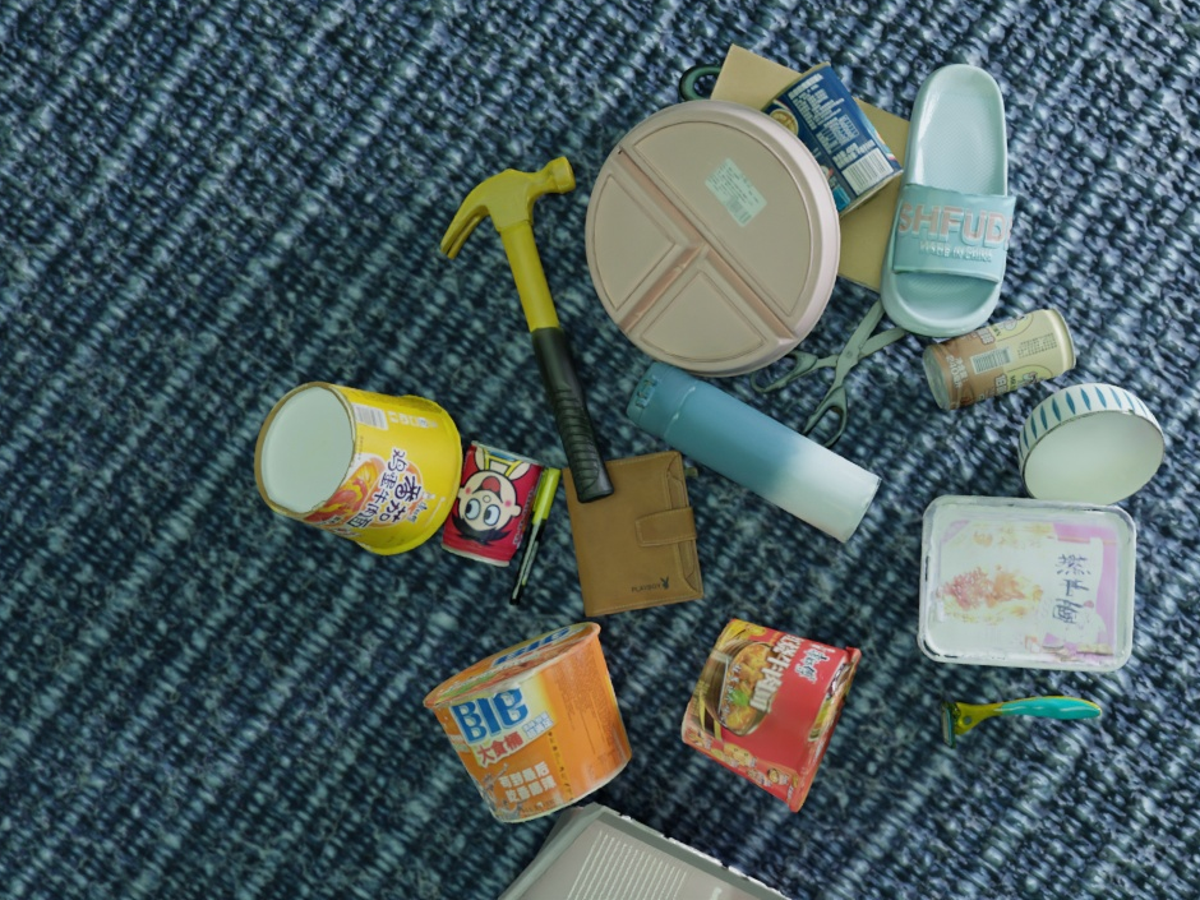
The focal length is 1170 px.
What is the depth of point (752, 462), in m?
0.951
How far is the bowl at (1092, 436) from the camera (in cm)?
96.8
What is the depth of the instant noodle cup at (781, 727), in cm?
94.7
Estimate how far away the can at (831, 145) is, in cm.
96.8
